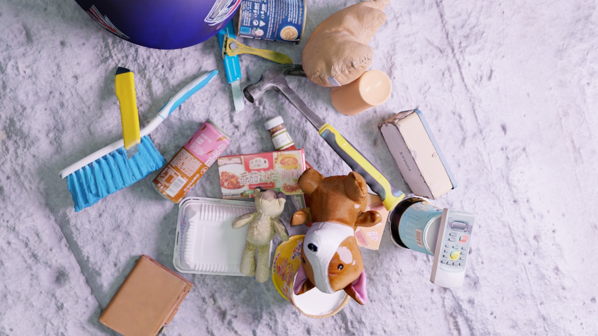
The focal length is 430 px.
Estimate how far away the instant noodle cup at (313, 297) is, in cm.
76.3
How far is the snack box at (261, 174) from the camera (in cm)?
74.1
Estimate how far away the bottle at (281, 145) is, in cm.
77.1
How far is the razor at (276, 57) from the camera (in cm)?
74.9
